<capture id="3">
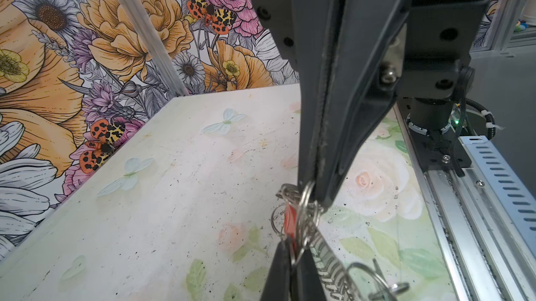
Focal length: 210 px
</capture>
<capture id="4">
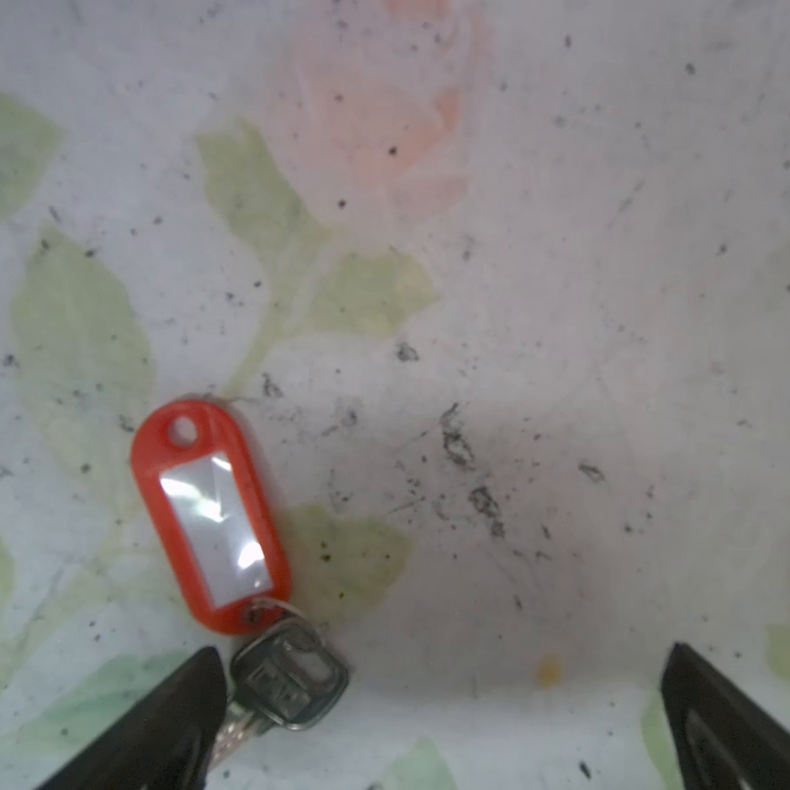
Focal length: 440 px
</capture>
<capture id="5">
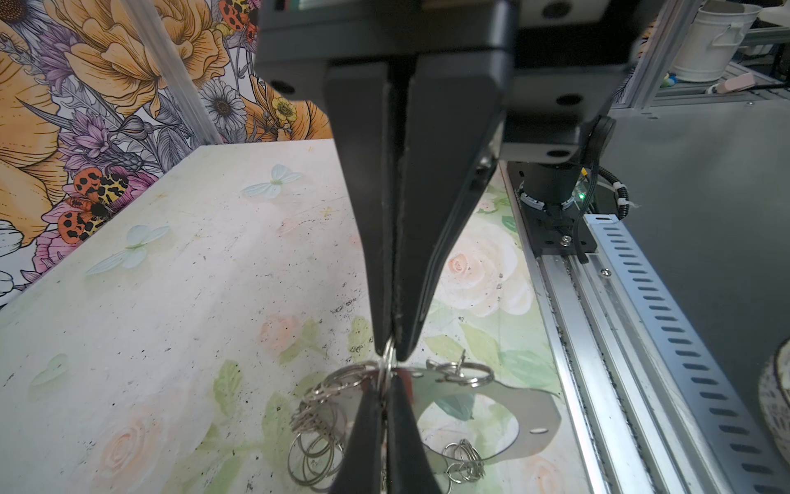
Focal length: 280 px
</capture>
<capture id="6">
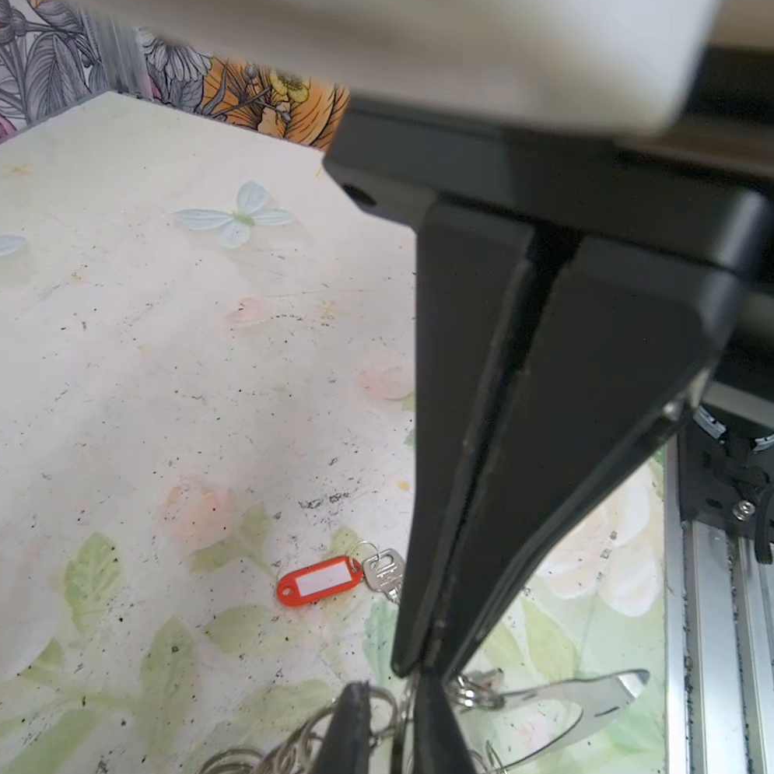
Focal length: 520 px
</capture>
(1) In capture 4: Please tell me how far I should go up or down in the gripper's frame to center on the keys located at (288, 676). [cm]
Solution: 0.7 centimetres down
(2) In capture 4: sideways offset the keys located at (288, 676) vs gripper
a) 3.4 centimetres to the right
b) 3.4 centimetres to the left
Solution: b
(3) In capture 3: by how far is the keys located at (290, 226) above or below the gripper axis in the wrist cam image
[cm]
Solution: 1.6 centimetres up
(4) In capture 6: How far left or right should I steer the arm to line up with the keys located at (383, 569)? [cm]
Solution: 0.4 centimetres to the left
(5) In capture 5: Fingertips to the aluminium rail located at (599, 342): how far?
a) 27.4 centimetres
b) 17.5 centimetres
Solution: a
